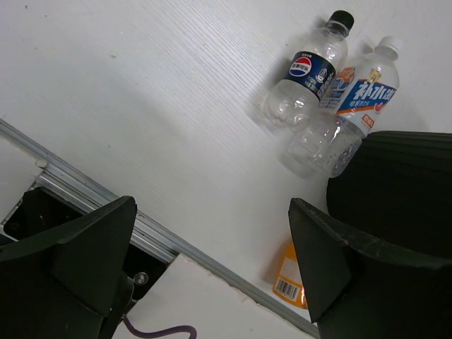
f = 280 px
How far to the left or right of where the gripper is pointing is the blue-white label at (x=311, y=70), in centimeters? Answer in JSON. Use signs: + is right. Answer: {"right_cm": 11.0}
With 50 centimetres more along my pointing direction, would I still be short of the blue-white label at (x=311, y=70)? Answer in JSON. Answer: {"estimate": false}
